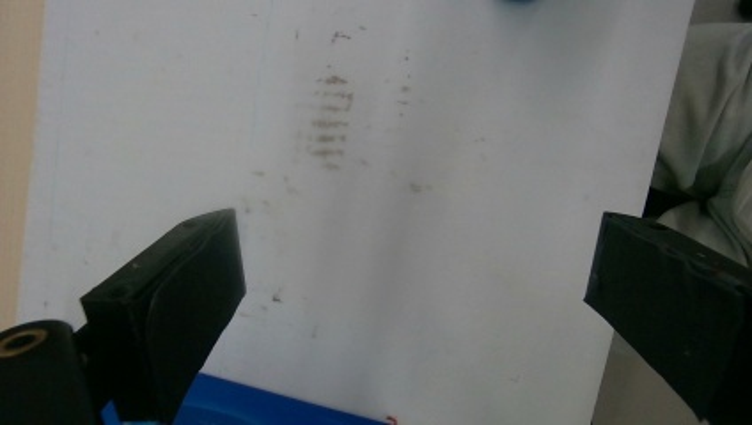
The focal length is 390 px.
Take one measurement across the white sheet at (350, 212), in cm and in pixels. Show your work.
True size ~ 50.0 cm
Opposite edges: (29, 212), (639, 212)
Size in pixels = 639 - 29 = 610 px
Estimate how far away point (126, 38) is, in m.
0.318
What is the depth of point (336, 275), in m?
0.303
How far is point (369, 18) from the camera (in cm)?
28.8
